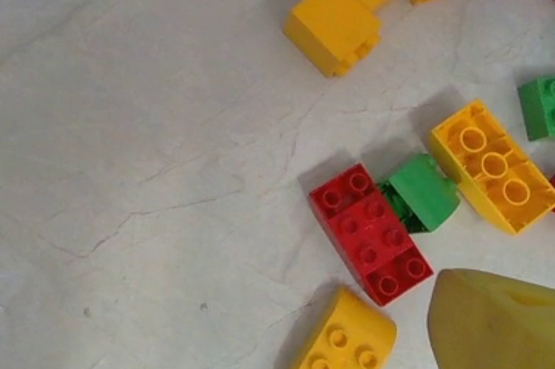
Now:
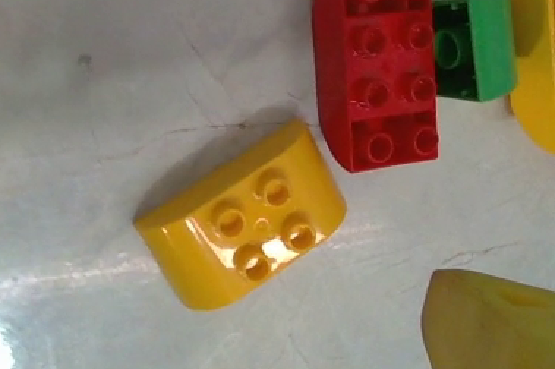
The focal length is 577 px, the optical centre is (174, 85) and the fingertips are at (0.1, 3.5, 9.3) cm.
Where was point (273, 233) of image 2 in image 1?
[352, 365]
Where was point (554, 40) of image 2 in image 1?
[464, 168]
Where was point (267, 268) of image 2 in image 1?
out of view
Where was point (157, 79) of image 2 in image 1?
[247, 299]
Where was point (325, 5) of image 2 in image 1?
[317, 215]
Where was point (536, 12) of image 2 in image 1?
[446, 156]
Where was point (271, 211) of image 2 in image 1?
[342, 352]
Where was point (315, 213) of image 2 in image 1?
[373, 340]
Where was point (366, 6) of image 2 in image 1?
[336, 208]
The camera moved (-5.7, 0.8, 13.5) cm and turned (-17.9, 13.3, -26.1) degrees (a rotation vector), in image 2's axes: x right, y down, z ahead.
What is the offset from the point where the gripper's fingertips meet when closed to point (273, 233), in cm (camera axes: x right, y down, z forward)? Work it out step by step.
Same point in image 1: (352, 365)
Lens distortion: small
Corrected for the turn = (352, 365) rotated by (17.9, -13.3, 26.1) degrees = (120, 181)
Disparity in x = 120 - 273 = -153 px
Pixels from centre = 120 - 174 = -54 px
Depth = (focal length × move right - pixels from centre × move ahead) / disparity = (577 × (-5.7) - (-54) × 13.5) / (-153) = (-3288.9 - (-729)) / (-153) = -2559.9 / (-153) = 16.7 cm
Right of the camera = (x - centre x) × depth / focal length = (273 - 174) × 16.7 / 577 = 2.9 cm
Down from the camera = (y - centre y) × depth / focal length = (233 - 85) × 16.7 / 577 = 4.3 cm
Offset = (right, down, depth) - fingertips = (2.9, 4.3, 16.7) - (0.1, 3.5, 9.3) = (2.8, 0.8, 7.4) cm
If I closed now, would that point be between the fingertips? no
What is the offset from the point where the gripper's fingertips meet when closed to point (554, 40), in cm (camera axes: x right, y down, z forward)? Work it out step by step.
Same point in image 1: (464, 168)
Lens distortion: small
Corrected for the turn = (464, 168) rotated by (17.9, -13.3, 26.1) degrees = (290, 72)
Disparity in x = 290 - 554 = -264 px
Pixels from centre = 290 - 174 = 116 px
Depth = (focal length × move right - pixels from centre × move ahead) / disparity = (577 × (-5.7) - 116 × 13.5) / (-264) = (-3288.9 - 1566) / (-264) = -4854.9 / (-264) = 18.4 cm
Right of the camera ≈ 12.3 cm
Down from the camera ≈ -1.5 cm
Offset = (right, down, depth) - fingertips = (12.3, -1.5, 18.4) - (0.1, 3.5, 9.3) = (12.2, -5.0, 9.1) cm
If I closed now, would that point be between the fingertips? no
